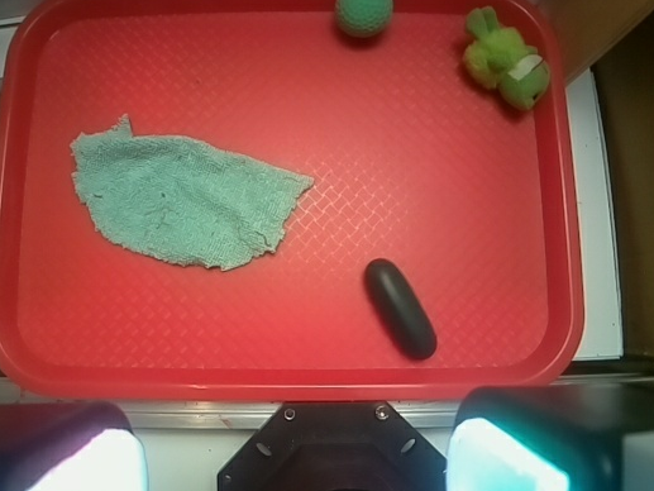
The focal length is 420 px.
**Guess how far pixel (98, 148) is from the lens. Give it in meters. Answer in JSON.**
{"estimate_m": 0.291}

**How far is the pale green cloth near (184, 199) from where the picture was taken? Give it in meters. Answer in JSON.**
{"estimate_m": 0.291}

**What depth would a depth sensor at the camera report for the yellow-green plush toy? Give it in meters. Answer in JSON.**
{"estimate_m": 0.299}

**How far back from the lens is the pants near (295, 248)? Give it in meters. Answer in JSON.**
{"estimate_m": null}

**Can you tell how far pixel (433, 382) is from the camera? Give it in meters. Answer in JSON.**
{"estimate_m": 0.278}

